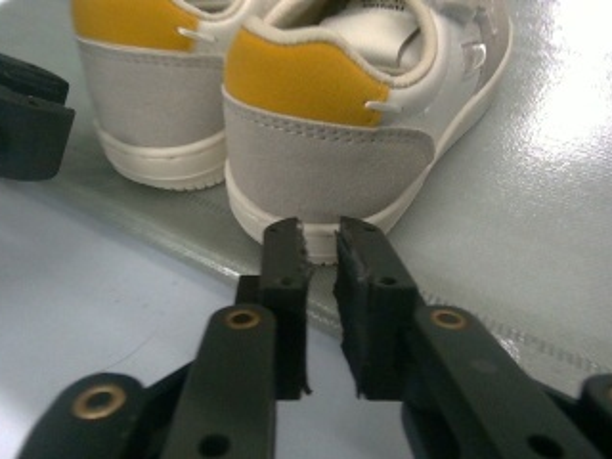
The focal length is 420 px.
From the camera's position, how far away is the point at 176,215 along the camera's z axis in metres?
0.15

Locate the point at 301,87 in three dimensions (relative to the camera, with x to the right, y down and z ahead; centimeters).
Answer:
(-0.1, -2.7, 7.8)

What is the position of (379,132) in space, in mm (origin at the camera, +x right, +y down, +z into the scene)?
(14, -19, 83)

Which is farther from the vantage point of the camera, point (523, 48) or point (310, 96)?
point (523, 48)

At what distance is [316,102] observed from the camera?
0.257 ft

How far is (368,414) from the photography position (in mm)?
112

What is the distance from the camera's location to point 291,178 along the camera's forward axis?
91 millimetres

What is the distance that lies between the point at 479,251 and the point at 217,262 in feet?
0.28

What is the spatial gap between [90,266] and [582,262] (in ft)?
0.53

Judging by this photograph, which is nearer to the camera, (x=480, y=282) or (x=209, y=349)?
(x=209, y=349)

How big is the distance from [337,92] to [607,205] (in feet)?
0.40

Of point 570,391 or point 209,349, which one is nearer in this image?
point 209,349

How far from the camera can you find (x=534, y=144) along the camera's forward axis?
16.5 centimetres

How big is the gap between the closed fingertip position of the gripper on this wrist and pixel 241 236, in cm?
4.0

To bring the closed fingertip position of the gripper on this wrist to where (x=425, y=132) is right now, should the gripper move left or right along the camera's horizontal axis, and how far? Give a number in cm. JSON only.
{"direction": "right", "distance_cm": 2.3}

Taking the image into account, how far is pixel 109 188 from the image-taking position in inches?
6.22

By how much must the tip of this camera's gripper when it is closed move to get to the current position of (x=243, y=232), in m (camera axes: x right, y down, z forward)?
(-0.025, -0.005, 0.032)

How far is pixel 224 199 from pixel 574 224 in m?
0.12

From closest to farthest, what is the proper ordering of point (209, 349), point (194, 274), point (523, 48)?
point (209, 349), point (194, 274), point (523, 48)

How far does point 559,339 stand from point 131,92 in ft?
0.48

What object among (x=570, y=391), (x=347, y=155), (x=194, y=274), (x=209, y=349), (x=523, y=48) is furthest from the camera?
(x=523, y=48)

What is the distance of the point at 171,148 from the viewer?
0.466 ft

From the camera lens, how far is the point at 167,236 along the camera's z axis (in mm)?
143

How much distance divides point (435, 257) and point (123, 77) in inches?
4.48

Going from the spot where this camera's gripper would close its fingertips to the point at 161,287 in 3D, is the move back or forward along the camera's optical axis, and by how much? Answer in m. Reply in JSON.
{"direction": "forward", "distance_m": 0.022}

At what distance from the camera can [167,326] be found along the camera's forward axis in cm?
12.8

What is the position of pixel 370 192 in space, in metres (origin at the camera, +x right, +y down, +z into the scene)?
(0.014, -0.008, 0.095)
